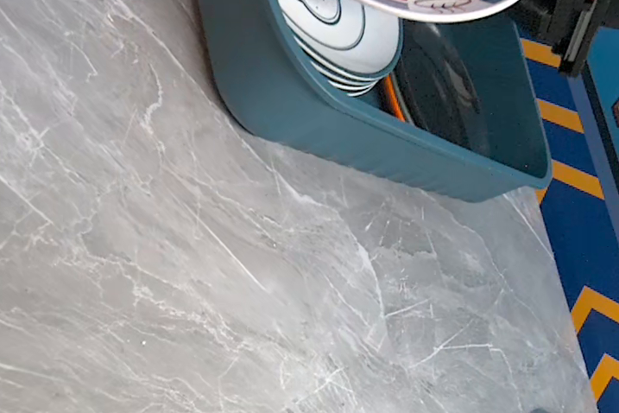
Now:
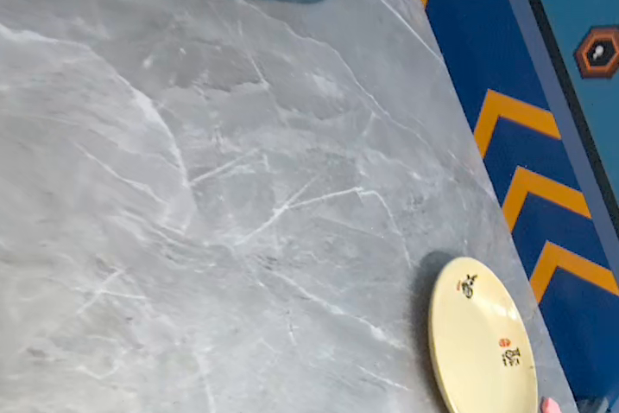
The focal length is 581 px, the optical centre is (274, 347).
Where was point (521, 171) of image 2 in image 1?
[607, 358]
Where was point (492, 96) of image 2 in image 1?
[588, 292]
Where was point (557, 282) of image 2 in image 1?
out of view
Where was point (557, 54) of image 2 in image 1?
out of view
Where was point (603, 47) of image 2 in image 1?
out of view
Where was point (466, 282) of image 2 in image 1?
out of view
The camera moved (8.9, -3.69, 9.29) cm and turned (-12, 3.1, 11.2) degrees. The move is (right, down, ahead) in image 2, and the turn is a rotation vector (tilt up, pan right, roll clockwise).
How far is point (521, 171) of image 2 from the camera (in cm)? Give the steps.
Match in image 1: (607, 358)
Lens distortion: small, but non-square pixels can throw off triangulation
Depth by eye ≈ 63.2 cm
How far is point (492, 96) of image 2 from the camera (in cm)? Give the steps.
Match in image 1: (588, 292)
Lens distortion: small, but non-square pixels can throw off triangulation
Depth by eye ≈ 62.5 cm
